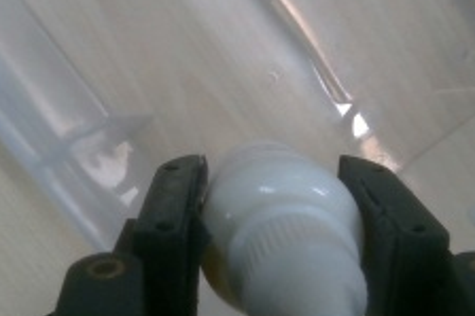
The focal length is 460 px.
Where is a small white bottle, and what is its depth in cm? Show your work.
Location: (280, 219)
Edge pixels: (206, 255), (359, 255)
Span in pixels = 359 - 206 = 153 px
True span: about 2.8 cm
Depth = focal length * true span / span in pixels = 460 * 2.8 / 153 = 8.4 cm
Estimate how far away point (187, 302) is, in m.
0.078
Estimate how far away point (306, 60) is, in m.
0.218
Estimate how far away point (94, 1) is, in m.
0.211
